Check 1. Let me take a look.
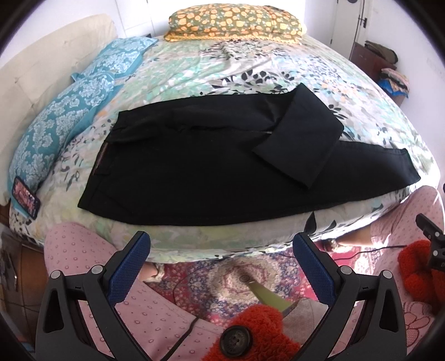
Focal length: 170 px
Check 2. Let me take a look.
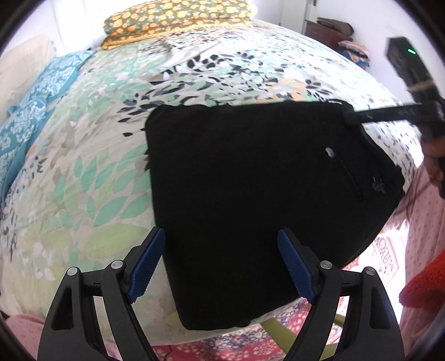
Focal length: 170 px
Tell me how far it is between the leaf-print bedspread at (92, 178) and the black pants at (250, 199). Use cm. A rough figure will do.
Best guess: 23 centimetres.
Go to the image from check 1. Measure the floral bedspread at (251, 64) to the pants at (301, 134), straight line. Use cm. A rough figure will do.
About 48 centimetres.
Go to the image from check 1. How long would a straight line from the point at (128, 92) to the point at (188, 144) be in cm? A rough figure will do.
~46 centimetres
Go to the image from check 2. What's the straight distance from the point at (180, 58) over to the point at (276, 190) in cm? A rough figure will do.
That's roughly 51 centimetres.
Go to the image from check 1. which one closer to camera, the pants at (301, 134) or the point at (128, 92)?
The pants at (301, 134).
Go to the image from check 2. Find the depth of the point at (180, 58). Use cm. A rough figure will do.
It's roughly 41 centimetres from the lens.
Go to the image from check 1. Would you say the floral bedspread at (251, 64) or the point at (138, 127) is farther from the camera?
The floral bedspread at (251, 64) is the farther one.
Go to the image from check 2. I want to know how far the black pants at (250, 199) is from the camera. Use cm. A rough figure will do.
I'd say 14 centimetres.
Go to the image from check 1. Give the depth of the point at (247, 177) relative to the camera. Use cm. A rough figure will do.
About 30 centimetres.
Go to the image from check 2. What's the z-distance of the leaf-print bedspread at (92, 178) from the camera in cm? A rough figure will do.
Estimated at 20 centimetres.
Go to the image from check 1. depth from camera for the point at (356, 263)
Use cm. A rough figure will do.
Around 56 centimetres.
